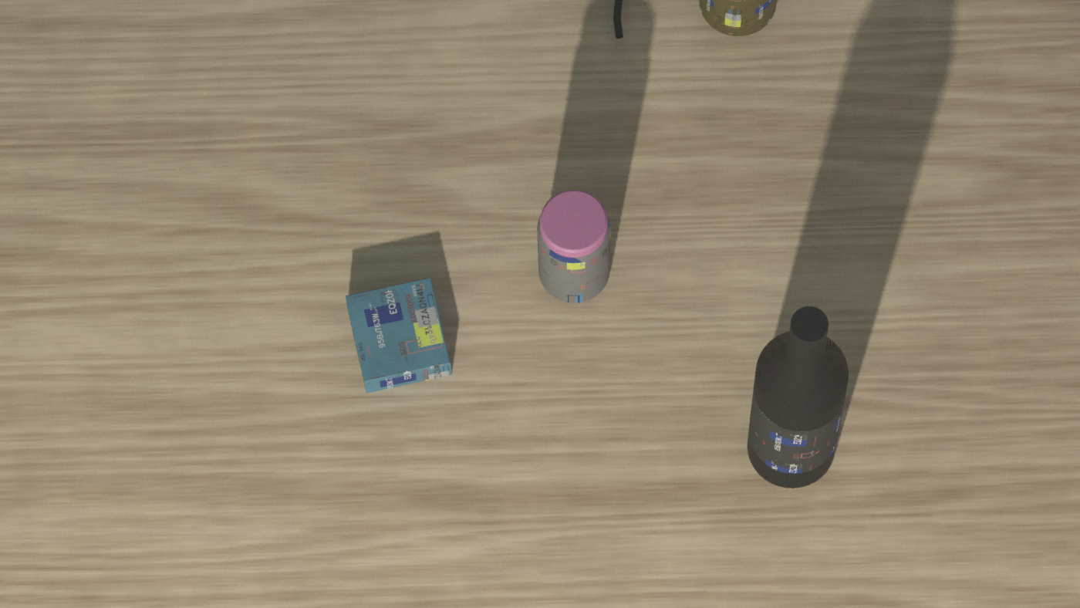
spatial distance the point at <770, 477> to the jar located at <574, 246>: 0.26 m
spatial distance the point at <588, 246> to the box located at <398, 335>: 0.19 m
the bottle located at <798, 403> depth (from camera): 3.16 m
